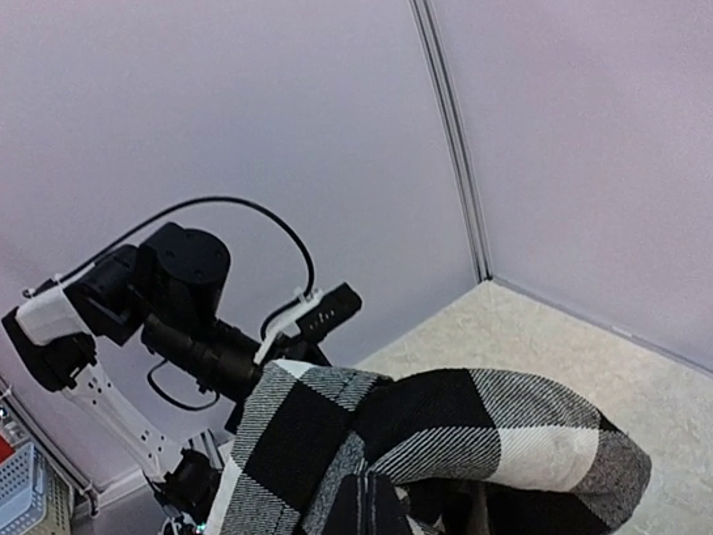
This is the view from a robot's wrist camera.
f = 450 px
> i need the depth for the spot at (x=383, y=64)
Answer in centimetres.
The camera is 80.5 centimetres from the spot at (x=383, y=64).
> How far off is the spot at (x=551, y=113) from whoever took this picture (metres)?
It's about 0.676 metres away.
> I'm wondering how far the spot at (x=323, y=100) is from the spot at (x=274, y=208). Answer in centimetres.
They're about 21.6 centimetres apart.
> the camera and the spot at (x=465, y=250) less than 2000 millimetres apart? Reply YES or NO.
YES
